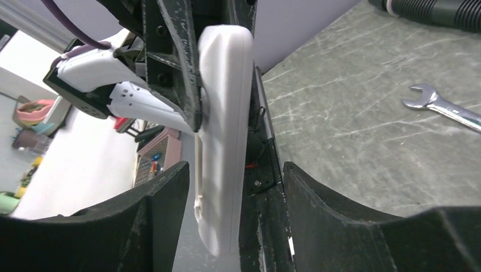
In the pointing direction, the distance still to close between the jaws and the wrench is 7.4 inches.
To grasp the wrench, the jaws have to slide right.
